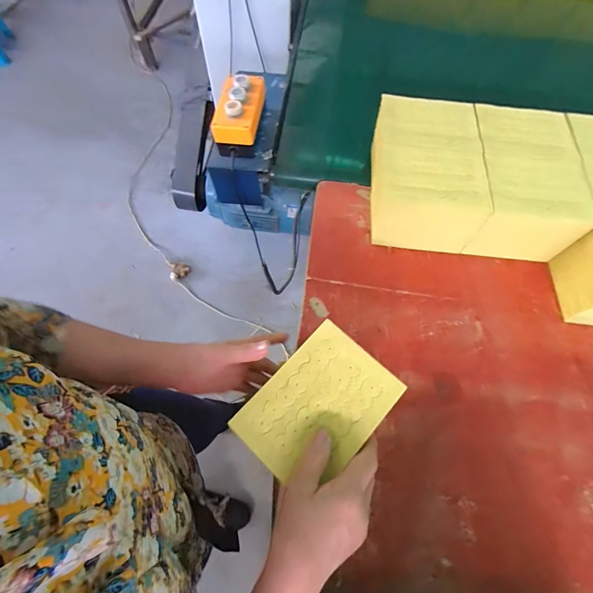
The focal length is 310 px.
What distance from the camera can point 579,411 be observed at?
17.88 inches

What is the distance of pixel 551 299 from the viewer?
20.94 inches

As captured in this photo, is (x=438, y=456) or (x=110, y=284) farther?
(x=110, y=284)

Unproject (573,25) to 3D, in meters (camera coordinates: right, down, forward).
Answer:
(0.943, -0.923, 1.074)

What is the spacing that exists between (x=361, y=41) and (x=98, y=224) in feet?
4.51

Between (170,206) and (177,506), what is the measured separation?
1.48m

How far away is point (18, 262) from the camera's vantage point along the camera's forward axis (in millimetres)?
1426

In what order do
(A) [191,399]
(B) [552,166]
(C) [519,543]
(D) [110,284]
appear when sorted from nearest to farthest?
(C) [519,543] → (B) [552,166] → (A) [191,399] → (D) [110,284]

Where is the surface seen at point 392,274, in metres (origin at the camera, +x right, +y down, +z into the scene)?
(0.165, -0.038, 0.539)

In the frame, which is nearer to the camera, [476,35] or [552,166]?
[552,166]

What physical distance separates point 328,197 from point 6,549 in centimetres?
58.1

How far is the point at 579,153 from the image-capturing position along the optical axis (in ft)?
1.71

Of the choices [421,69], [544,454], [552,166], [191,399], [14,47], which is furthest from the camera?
[14,47]

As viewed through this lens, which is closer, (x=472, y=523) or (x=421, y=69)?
(x=472, y=523)

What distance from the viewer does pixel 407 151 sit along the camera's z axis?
0.50 meters

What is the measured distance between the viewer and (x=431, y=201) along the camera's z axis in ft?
1.58

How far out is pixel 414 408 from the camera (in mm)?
447

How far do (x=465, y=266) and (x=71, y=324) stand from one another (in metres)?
0.59

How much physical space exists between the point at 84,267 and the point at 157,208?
0.43 m

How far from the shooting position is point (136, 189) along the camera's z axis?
1566mm

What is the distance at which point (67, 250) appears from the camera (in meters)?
1.46

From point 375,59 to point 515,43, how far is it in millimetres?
508

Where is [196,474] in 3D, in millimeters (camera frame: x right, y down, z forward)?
(-132, 234, 411)
